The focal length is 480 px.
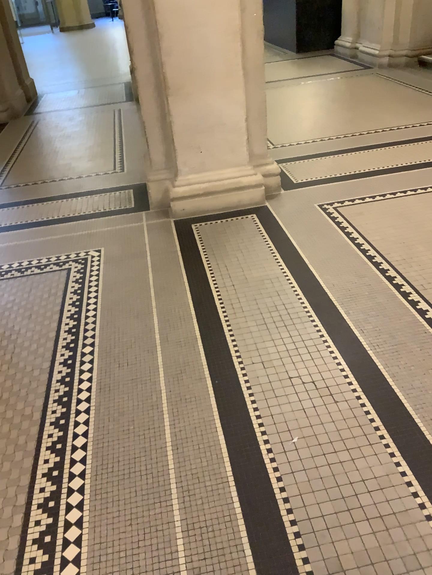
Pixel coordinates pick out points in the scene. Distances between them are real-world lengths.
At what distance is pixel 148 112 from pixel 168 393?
7.32 ft

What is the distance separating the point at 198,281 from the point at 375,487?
1.52 m

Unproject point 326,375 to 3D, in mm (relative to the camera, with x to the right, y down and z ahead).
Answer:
(474, 400, 2047)

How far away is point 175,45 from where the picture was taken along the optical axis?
3.05m

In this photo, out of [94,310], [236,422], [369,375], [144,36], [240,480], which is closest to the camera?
[240,480]

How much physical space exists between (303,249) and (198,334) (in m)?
0.99

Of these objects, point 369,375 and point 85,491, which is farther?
point 369,375

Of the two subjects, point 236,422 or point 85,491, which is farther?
point 236,422

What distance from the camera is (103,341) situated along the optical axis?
240 centimetres

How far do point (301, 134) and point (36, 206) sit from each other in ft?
8.67

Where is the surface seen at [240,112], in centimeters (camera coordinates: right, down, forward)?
(18, -118, 335)

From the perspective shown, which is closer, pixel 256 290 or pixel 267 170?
pixel 256 290

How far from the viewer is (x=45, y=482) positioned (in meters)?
1.73

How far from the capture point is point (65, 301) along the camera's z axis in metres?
2.74

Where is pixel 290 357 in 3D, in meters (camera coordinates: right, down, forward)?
(0.34, 0.34, 2.17)

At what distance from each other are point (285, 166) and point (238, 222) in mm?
1076

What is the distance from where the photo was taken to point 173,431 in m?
1.88

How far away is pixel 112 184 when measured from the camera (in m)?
4.25

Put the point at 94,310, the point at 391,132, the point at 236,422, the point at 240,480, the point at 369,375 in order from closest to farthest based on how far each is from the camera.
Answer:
the point at 240,480 → the point at 236,422 → the point at 369,375 → the point at 94,310 → the point at 391,132

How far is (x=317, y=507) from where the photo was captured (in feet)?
5.08

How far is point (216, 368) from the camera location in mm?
2148

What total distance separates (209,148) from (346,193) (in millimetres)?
1093

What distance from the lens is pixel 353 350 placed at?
2.16 meters
